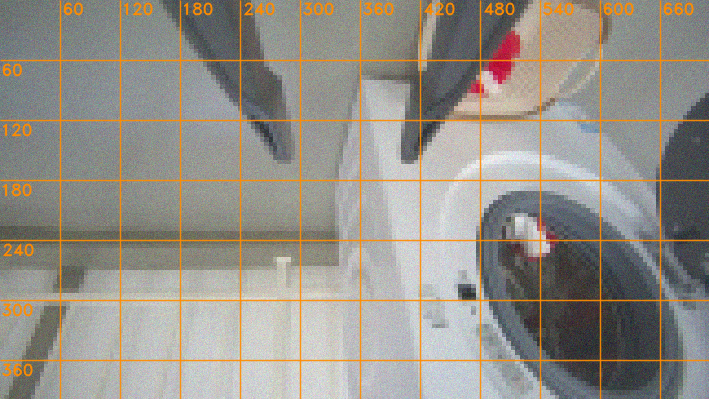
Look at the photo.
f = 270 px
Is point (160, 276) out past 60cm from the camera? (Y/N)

Y.

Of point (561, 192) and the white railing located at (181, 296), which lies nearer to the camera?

point (561, 192)

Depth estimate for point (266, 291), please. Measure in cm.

117.3

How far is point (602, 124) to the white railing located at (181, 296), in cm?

164.1

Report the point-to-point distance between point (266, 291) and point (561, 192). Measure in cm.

112.3

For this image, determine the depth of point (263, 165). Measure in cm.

82.9

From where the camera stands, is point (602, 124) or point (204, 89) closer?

point (204, 89)

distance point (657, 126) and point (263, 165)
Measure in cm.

131.4

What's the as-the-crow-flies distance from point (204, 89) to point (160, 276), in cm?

104.9

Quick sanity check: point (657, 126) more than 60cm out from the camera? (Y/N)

Y.

